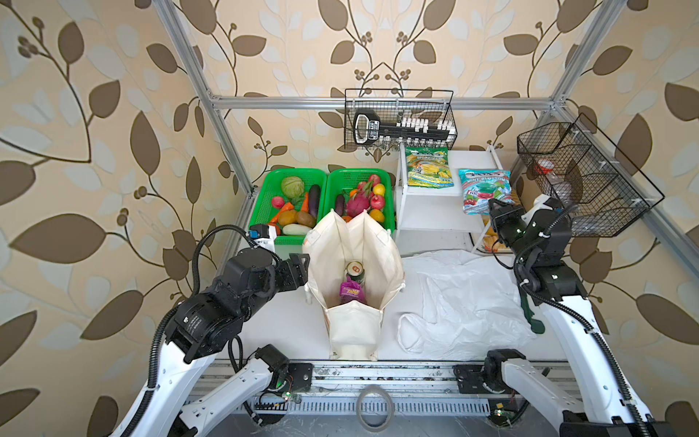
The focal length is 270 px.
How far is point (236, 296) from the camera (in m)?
0.415
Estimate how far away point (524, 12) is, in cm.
74.8
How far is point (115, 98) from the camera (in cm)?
60.6
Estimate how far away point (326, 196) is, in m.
1.073
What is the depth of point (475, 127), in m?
1.013
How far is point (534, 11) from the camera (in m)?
0.743
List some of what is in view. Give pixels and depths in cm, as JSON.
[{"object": "yellow lemon", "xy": [378, 189], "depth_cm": 112.3}, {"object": "dark purple eggplant", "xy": [314, 192], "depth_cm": 116.0}, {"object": "pink dragon fruit", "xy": [360, 202], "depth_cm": 107.0}, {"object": "red apple", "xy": [377, 201], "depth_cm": 108.2}, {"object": "yellow green snack bag", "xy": [427, 167], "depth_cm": 77.7}, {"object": "small purple eggplant", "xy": [339, 200], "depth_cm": 114.6}]
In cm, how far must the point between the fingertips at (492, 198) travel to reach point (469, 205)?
6.2
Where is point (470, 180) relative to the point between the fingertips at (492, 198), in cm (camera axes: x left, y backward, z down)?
3.8, -4.7, -5.5
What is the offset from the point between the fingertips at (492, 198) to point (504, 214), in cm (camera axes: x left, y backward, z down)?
2.3, 9.7, 4.2
